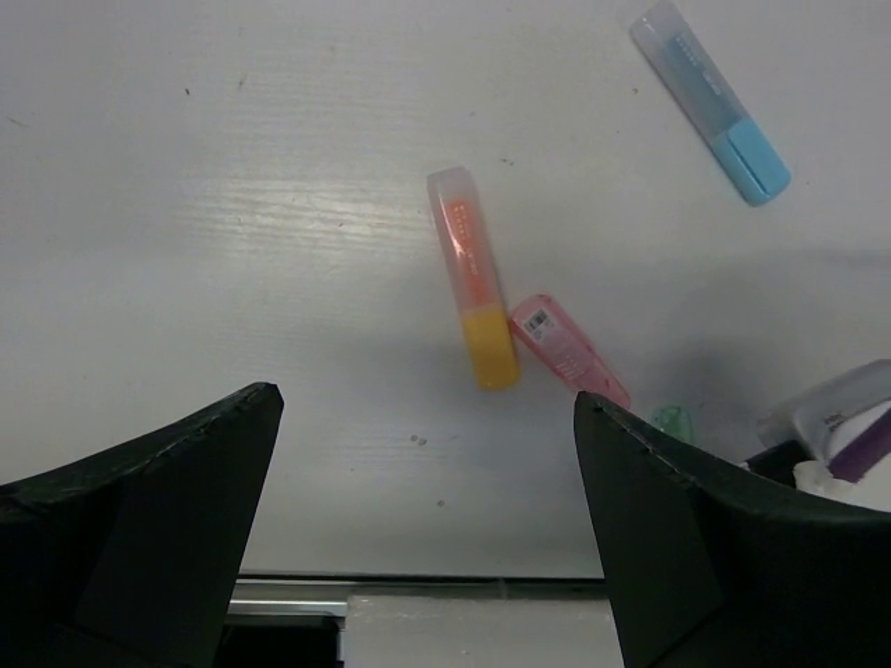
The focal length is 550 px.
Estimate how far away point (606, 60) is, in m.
0.285
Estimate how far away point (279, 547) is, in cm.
31.7
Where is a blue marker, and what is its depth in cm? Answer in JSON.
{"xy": [663, 35], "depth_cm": 27.5}
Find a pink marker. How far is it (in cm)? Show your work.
Position in the image: (543, 326)
Edge pixels: (555, 374), (589, 339)
Apparent span = sqrt((589 - 555)**2 + (374 - 339)**2) = 49 px
Actual span ~ 2.7 cm
Depth = focal length * actual span / apparent span = 550 * 2.7 / 49 = 30.3 cm
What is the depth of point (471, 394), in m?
0.308
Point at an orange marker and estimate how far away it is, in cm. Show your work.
Position in the image: (453, 191)
Edge pixels: (447, 170), (500, 389)
Apparent span = sqrt((500 - 447)**2 + (389 - 170)**2) = 225 px
Actual span ~ 11.7 cm
Depth = focal length * actual span / apparent span = 550 * 11.7 / 225 = 28.6 cm
